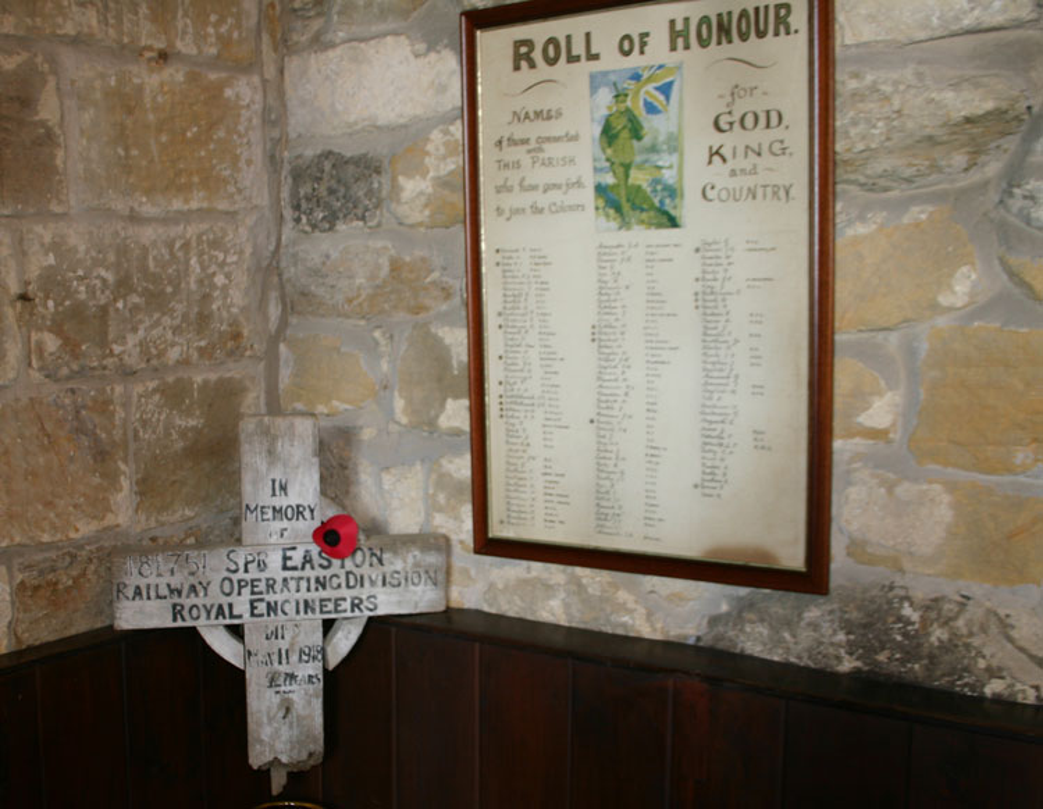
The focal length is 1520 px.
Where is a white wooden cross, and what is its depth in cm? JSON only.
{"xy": [280, 591], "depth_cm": 259.0}
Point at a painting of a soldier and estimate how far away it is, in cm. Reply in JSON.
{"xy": [637, 148], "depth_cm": 240.9}
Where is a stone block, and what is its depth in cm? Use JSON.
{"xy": [138, 295], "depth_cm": 259.1}
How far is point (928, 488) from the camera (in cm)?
229.6
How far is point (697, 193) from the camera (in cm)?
237.2
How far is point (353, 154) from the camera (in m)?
2.677
